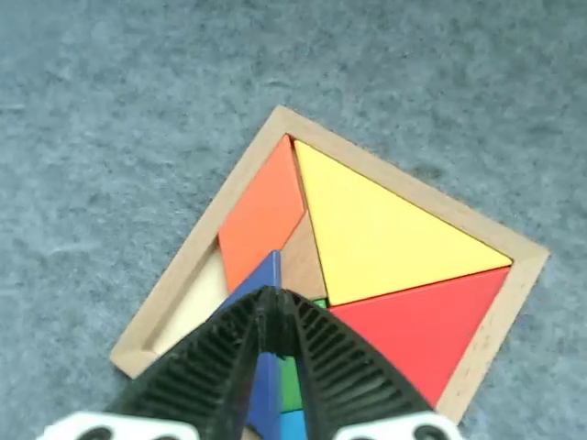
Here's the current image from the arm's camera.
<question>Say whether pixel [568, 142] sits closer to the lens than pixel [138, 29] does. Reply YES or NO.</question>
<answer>YES.</answer>
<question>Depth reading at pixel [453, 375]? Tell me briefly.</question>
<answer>Looks like 14.5 cm.</answer>
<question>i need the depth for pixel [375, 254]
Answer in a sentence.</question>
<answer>That's 15.6 cm.</answer>
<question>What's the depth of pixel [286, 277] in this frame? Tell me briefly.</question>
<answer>Roughly 15.8 cm from the viewpoint.</answer>
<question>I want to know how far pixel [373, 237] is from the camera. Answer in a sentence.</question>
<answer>It's 15.8 cm away.</answer>
